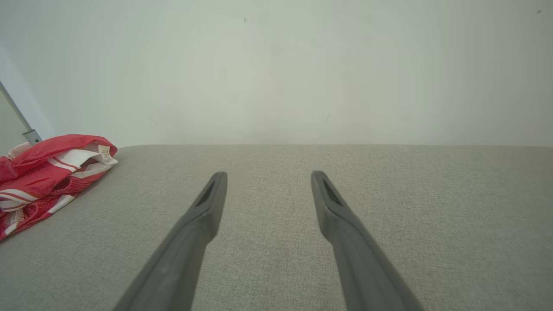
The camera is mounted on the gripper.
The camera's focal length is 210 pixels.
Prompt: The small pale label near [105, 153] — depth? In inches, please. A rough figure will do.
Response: That's 16 in.

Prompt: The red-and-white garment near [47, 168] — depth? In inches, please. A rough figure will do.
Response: That's 12 in.

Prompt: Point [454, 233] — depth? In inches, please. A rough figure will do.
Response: That's 8 in.

